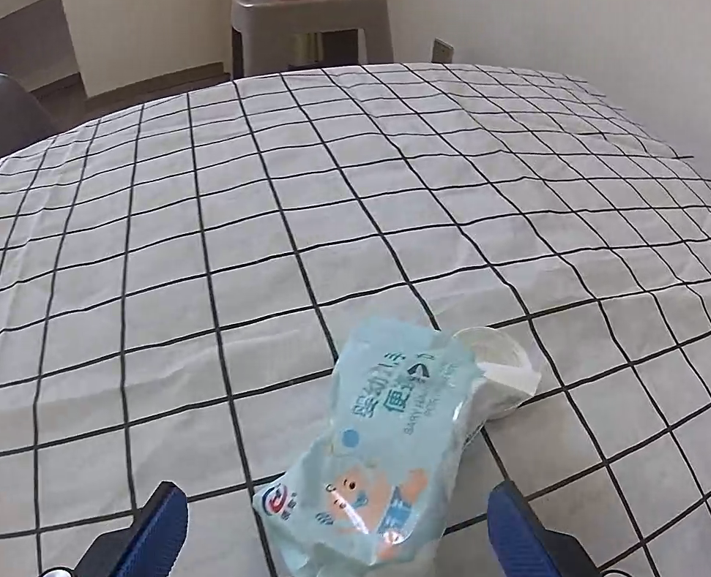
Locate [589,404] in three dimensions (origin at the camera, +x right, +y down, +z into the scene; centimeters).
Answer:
(10.7, 4.8, 18.0)

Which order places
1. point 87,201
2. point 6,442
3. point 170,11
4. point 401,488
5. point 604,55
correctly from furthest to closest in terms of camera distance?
point 170,11
point 604,55
point 87,201
point 6,442
point 401,488

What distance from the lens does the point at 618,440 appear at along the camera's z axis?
167mm

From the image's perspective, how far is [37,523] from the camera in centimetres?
12.9

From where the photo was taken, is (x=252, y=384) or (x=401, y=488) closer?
(x=401, y=488)

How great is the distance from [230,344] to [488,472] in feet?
0.406

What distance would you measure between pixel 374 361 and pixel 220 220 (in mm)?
150

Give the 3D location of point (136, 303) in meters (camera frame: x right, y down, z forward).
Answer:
(-0.112, 0.004, 0.213)

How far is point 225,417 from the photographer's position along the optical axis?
6.72 inches

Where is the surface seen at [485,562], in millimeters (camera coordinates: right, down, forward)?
(48, 95, 133)

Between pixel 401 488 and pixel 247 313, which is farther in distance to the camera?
pixel 247 313

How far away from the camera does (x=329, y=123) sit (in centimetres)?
35.0

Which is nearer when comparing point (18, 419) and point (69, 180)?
point (18, 419)

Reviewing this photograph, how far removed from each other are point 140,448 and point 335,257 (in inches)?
5.30

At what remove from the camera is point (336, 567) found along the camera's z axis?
11.2 cm

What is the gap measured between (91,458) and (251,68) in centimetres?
81.8

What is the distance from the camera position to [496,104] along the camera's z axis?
0.408 m

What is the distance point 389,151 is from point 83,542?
0.984 feet

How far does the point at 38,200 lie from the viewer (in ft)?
0.923

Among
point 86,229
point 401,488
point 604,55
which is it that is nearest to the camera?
point 401,488

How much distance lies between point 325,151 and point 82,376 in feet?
0.724

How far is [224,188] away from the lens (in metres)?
0.284

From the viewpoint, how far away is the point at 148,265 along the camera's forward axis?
0.232 m
